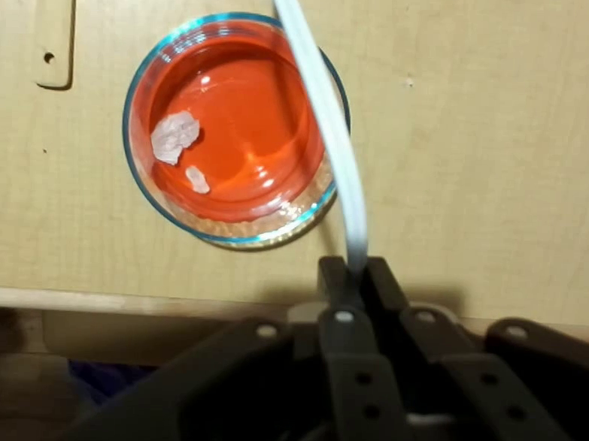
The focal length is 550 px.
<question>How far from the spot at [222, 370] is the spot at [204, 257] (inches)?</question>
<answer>14.1in.</answer>
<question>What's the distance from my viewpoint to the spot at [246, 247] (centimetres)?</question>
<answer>46.2cm.</answer>
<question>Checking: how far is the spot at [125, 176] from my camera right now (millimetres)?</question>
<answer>438mm.</answer>
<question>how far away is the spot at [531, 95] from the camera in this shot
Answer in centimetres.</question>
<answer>49.9cm.</answer>
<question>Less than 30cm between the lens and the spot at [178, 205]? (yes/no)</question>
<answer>No.</answer>
